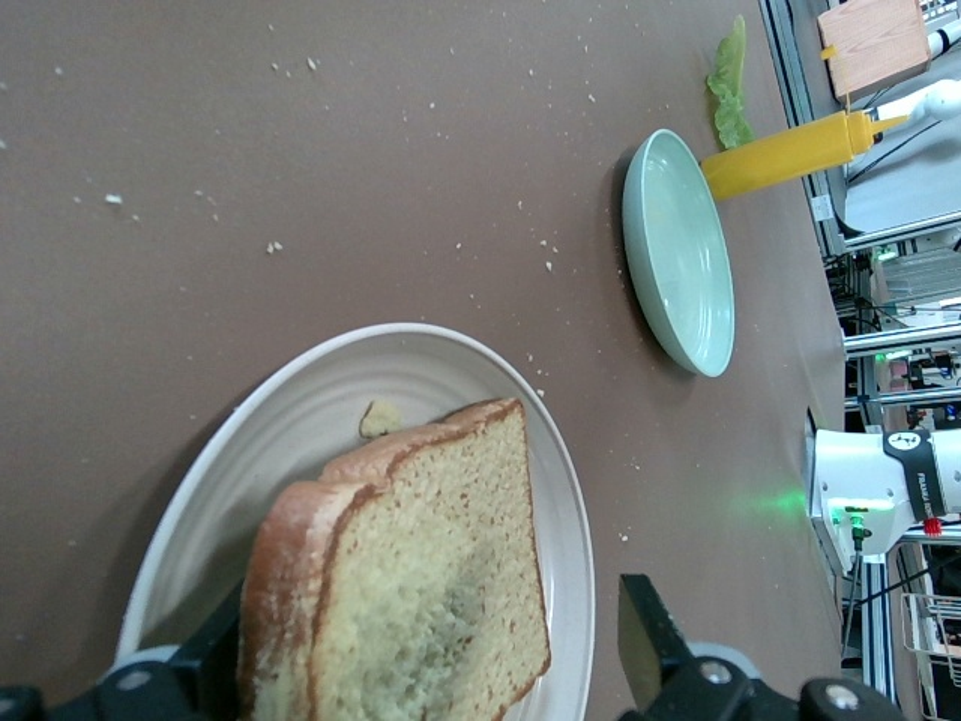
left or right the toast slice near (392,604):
Left.
